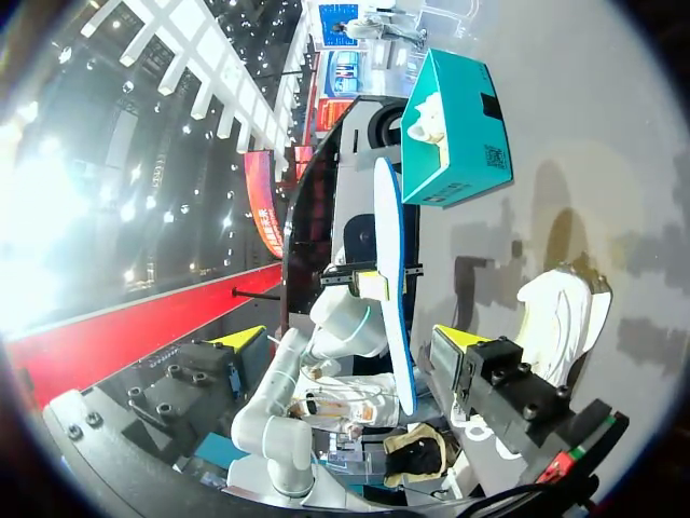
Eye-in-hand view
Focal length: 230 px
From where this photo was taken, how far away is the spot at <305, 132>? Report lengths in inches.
I'd estimate 259.1 in.

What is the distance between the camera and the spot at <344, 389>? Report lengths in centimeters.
About 119.3 cm from the camera.

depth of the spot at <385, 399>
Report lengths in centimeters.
Close to 112.3 cm.

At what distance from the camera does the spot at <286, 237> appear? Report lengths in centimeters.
Roughly 273.0 cm.

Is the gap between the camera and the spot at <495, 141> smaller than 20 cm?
no

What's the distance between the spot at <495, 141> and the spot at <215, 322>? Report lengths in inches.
Close to 291.5 in.

